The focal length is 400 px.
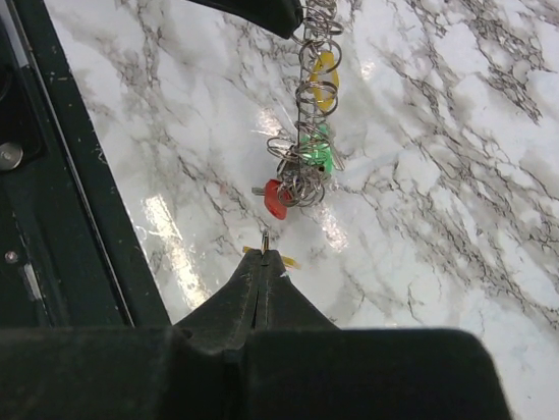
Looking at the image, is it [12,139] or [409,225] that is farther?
[12,139]

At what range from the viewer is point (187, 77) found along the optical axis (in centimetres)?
40.5

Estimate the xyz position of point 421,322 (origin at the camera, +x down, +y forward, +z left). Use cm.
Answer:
(9.3, 33.1, -11.7)

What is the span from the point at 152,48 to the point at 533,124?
382 millimetres

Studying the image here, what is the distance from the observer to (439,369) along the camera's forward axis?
32mm

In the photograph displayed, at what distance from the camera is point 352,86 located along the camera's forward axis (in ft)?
1.270

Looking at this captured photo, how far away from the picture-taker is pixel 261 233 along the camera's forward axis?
0.360 m

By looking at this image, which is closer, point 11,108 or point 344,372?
point 344,372

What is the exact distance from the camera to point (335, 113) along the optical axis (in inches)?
15.01

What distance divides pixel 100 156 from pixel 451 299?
13.85 inches

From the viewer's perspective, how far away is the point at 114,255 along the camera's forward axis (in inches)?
14.60

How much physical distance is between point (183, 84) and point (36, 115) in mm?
156

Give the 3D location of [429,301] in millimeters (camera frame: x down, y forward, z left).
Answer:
(76, 334, -125)

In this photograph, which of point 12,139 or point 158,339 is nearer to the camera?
point 158,339

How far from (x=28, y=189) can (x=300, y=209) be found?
26.9 cm

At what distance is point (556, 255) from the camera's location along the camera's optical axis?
334 millimetres

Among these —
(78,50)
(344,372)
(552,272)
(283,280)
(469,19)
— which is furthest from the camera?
(78,50)

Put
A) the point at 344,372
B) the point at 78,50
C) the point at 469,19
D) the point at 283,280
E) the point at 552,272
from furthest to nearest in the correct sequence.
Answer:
the point at 78,50 > the point at 469,19 > the point at 552,272 > the point at 283,280 > the point at 344,372

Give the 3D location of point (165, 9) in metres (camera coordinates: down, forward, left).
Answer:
(-0.217, 0.427, 0.123)

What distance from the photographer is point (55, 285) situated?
36.5cm

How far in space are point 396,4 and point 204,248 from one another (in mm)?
311

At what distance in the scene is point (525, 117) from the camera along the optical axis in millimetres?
365

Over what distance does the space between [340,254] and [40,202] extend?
0.292 m
